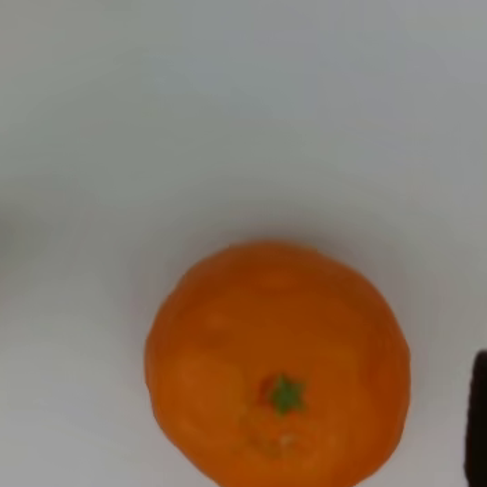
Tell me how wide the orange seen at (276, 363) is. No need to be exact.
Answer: Roughly 7 cm.
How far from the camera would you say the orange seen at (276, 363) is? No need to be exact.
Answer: 22 cm.
